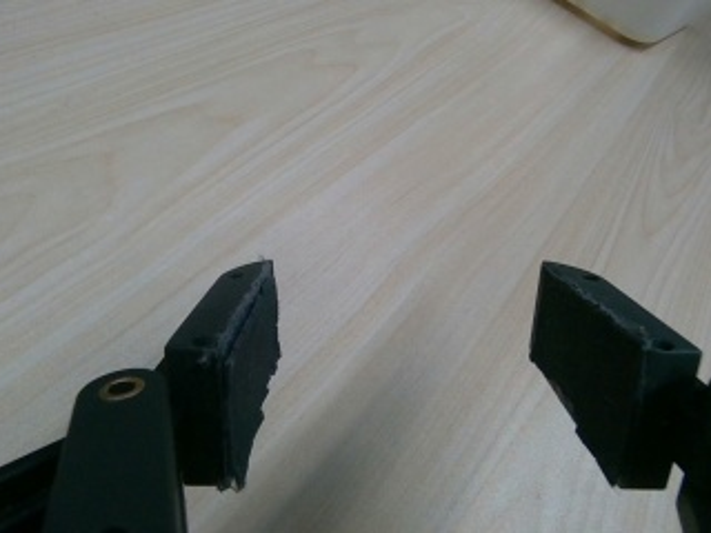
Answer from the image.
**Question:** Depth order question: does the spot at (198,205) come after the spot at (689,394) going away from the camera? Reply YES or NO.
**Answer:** YES.

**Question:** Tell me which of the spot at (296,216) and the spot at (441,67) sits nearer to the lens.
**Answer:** The spot at (296,216).

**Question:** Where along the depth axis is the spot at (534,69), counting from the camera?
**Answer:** 29.4cm.

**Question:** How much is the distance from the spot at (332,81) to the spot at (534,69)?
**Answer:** 13.6cm.

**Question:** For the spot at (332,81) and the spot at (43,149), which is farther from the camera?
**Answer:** The spot at (332,81).

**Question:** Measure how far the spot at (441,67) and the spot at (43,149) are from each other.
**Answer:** 20.0cm.

